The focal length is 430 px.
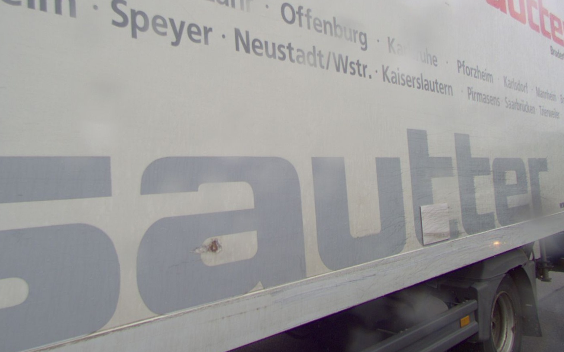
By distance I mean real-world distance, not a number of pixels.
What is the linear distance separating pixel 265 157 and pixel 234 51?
0.48 metres

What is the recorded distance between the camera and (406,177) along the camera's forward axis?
7.27ft

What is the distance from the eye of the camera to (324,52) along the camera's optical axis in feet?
5.67

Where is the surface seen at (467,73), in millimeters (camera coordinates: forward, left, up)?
(2860, -1160, 627)

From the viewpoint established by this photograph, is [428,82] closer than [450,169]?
Yes

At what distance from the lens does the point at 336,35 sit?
177 centimetres

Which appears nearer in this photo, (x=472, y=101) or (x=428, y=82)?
(x=428, y=82)

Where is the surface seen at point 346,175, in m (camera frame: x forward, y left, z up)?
(2.18, -0.31, 0.00)

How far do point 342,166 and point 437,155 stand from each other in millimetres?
941

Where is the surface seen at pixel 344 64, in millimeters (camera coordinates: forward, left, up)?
(1802, -251, 444)

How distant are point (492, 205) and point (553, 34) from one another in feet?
7.45

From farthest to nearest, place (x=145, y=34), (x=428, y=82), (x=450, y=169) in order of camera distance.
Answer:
1. (x=450, y=169)
2. (x=428, y=82)
3. (x=145, y=34)

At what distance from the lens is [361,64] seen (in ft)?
5.85

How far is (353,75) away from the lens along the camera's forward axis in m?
1.86

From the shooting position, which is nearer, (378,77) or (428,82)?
(378,77)

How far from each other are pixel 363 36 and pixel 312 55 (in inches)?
9.3

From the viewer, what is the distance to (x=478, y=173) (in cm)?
282

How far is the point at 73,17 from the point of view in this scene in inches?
53.5

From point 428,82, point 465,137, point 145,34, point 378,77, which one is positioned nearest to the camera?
point 145,34

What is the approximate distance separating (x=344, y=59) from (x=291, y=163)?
53 centimetres

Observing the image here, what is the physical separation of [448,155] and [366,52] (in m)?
1.11

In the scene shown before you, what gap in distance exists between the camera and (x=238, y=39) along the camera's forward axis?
1561 millimetres

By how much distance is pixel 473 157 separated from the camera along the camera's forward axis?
277cm
